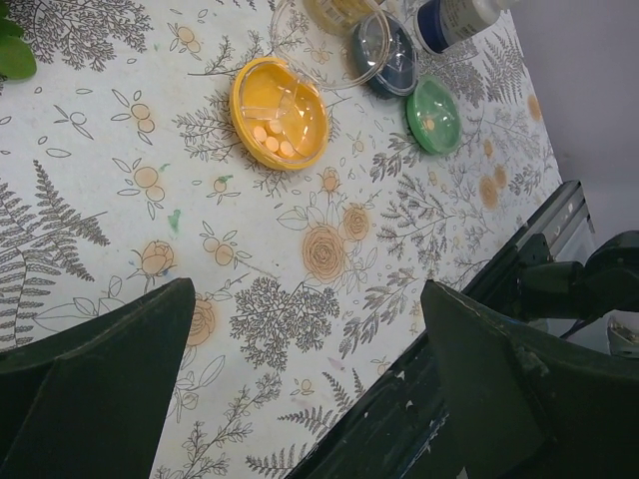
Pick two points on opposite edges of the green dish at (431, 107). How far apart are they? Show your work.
Physical span ≈ 7.3 cm
Edges: (421, 77), (444, 154)
Span in the image = √((444 - 421)² + (154 - 77)²) = 80 px
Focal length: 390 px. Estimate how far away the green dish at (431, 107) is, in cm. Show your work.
Depth = focal length × physical span / span in the image = 390 × 7.3 / 80 = 35.6 cm
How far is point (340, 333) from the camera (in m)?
0.281
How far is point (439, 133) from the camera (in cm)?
37.5
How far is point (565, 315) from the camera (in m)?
0.408
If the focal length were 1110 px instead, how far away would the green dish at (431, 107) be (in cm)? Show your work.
Depth = focal length × physical span / span in the image = 1110 × 7.3 / 80 = 101.3 cm
